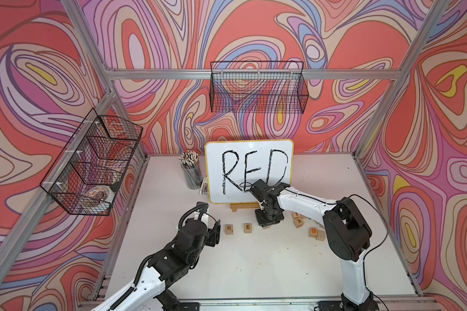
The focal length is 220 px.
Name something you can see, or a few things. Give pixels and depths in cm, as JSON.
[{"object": "wooden block letter R", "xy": [229, 229], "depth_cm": 91.8}, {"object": "cup of pencils", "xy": [189, 161], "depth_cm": 94.7}]
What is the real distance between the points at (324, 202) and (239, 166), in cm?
40.8
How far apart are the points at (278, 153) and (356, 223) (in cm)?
42.7
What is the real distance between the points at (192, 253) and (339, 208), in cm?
39.9
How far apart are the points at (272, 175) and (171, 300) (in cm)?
56.5
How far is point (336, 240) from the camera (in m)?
0.53
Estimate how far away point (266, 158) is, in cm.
89.5
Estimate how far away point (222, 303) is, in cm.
78.2
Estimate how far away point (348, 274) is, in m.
0.60
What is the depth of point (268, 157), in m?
0.89
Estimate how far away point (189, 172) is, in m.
0.99
